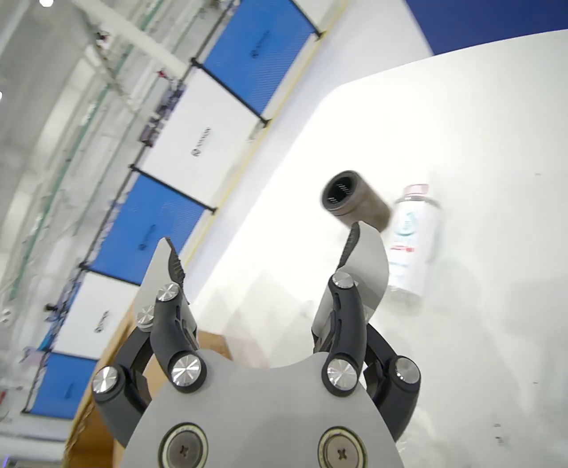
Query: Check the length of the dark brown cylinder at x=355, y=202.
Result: 8.6 centimeters
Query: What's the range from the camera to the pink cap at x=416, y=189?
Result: 19.7 centimeters
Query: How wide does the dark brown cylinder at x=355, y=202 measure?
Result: 4.8 centimeters
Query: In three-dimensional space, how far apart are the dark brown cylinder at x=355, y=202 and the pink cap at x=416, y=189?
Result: 5.9 centimeters
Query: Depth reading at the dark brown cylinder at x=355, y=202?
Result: 21.8 centimeters
